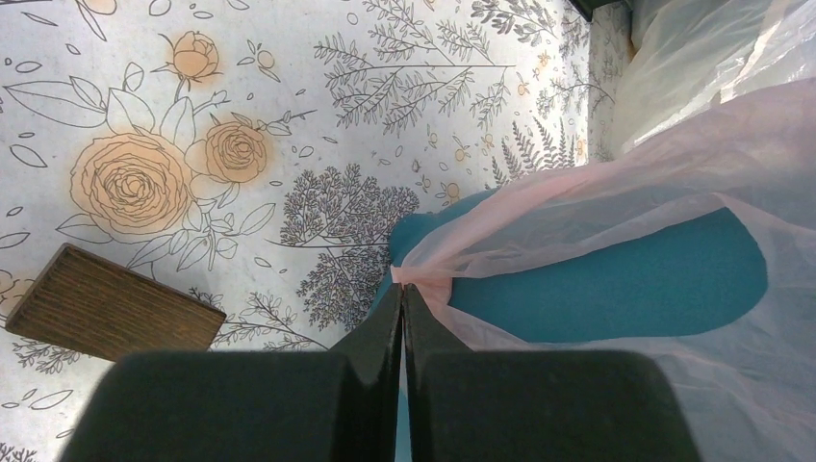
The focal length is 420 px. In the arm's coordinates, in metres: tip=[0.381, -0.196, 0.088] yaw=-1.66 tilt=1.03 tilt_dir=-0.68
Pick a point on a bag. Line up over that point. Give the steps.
Bag: at (525, 240)
Going straight down, the gripper lands at: (300, 263)
Error right in the picture ≈ 0.036 m
Error up in the picture ≈ 0.016 m
Picture right, in the arm's axes = (cos(yaw), sin(yaw)) = (cos(-1.66), sin(-1.66)) = (-0.089, -0.996)
Picture up, in the arm's axes = (-sin(yaw), cos(yaw)) = (0.996, -0.089)
Move = error right · picture right + error up · picture up = 0.036 · (-0.089, -0.996) + 0.016 · (0.996, -0.089) = (0.013, -0.037) m
Target = tip + move = (0.381, -0.196) + (0.013, -0.037) = (0.394, -0.233) m
Length of the move = √(0.013² + (-0.037)²) = 0.039 m
Lined up before moving (within 0.02 m)? 0.039 ≥ 0.02, so no
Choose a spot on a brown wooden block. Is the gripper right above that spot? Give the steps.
Brown wooden block: at (91, 308)
Going straight down, the gripper lands at: (300, 263)
Error right in the picture ≈ -0.085 m
Error up in the picture ≈ -0.006 m
Picture right, in the arm's axes = (cos(yaw), sin(yaw)) = (cos(-1.66), sin(-1.66)) = (-0.089, -0.996)
Picture up, in the arm's axes = (-sin(yaw), cos(yaw)) = (0.996, -0.089)
Move = error right · picture right + error up · picture up = -0.085 · (-0.089, -0.996) + (-0.006) · (0.996, -0.089) = (0.002, 0.085) m
Target = tip + move = (0.381, -0.196) + (0.002, 0.085) = (0.383, -0.111) m
Length of the move = √(0.002² + 0.085²) = 0.085 m
Lined up (within 0.02 m)? 0.085 ≥ 0.02, so no
